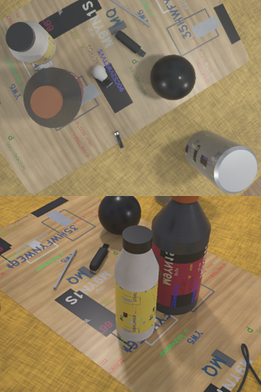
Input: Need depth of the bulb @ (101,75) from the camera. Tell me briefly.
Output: Close to 42.1 cm.
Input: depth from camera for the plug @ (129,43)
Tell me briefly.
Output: Estimated at 42.9 cm.
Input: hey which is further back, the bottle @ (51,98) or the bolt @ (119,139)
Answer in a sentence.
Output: The more distant is the bolt.
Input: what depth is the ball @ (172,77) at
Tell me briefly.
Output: 38.8 cm.
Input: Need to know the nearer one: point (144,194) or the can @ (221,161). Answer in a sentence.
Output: The nearer one is the can @ (221,161).
